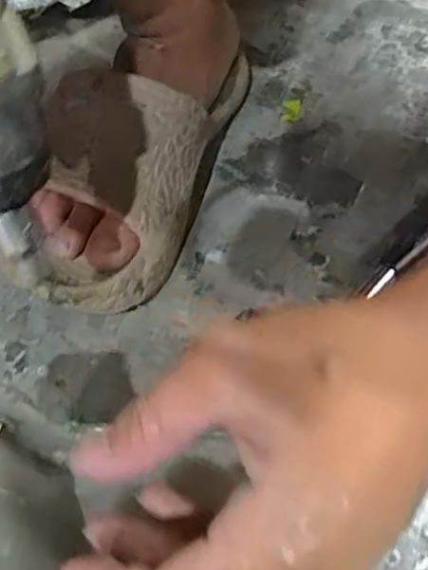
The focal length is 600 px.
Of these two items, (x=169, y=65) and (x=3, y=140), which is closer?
(x=3, y=140)

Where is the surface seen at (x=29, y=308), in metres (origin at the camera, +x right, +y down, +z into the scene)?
(-0.117, 0.015, 0.372)

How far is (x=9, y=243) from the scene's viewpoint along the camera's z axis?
25.4 cm

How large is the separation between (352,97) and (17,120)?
34.8 cm

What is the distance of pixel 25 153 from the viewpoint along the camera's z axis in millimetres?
231

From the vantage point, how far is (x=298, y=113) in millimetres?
486

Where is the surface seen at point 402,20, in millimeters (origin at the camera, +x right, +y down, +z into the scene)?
(171, -243, 565)

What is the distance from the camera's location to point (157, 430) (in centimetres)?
19.3

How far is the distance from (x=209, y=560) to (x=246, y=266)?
25.1cm

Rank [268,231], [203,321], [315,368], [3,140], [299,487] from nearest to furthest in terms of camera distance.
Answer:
[299,487], [315,368], [3,140], [203,321], [268,231]

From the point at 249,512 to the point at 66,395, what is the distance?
20.0cm

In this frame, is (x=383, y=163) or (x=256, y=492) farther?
(x=383, y=163)

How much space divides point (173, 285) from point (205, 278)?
2.1 centimetres

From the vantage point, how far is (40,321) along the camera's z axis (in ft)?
1.207

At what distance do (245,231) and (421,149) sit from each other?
0.507 ft

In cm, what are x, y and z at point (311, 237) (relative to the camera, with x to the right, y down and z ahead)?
(6.5, -3.2, 41.5)

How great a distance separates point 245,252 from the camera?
0.405 meters

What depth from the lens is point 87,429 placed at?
26.0 cm

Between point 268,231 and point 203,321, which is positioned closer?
point 203,321

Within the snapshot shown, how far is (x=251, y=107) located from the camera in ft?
1.621

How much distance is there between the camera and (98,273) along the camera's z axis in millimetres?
365

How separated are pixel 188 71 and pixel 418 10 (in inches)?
11.62

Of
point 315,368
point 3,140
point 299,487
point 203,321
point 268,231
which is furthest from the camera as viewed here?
point 268,231
